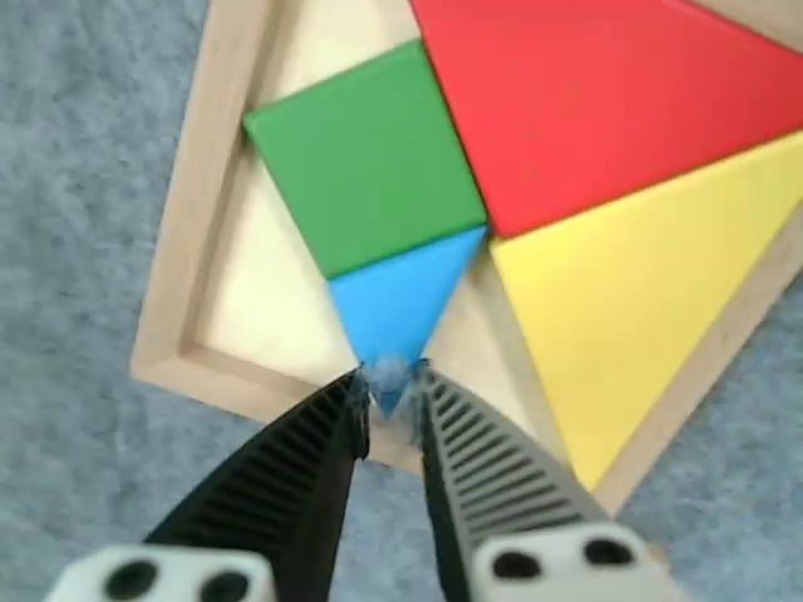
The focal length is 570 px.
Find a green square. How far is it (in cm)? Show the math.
Location: (364, 157)
Opposite edges: (331, 79), (407, 248)
Span in the image = sqrt((407 - 331)^2 + (248 - 79)^2) = 185 px
Physical span ≈ 3.4 cm
Depth = focal length * physical span / span in the image = 570 * 3.4 / 185 = 10.5 cm
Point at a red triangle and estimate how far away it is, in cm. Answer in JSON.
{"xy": [602, 100], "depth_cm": 9.8}
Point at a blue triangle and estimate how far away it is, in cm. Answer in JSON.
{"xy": [402, 295], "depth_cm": 11.4}
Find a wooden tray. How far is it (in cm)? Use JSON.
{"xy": [201, 188], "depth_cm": 11.3}
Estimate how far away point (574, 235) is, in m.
0.11
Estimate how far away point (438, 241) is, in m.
0.11
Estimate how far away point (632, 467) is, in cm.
13.5
